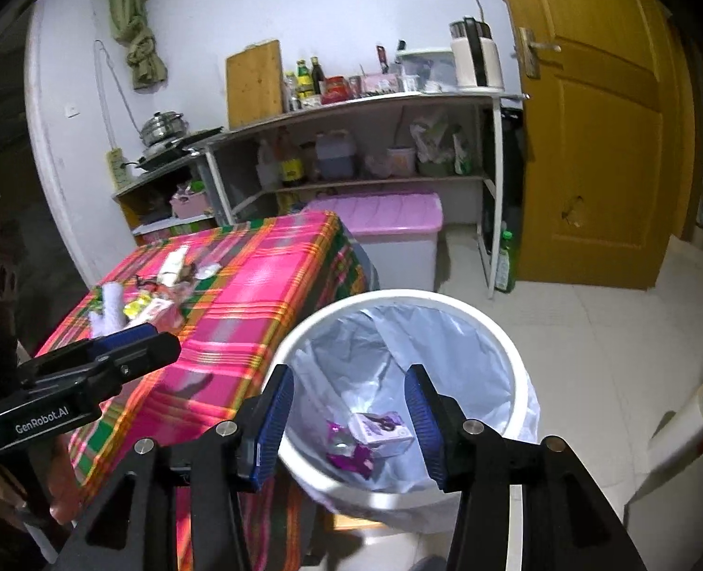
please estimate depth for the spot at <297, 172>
119.9 centimeters.
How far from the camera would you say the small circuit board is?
Not visible.
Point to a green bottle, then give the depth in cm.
<504, 267>, 94.1 centimeters
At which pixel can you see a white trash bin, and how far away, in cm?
<518, 361>, 22.9 centimeters
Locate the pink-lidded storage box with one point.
<396, 230>
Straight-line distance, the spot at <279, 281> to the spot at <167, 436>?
22.4 centimeters.
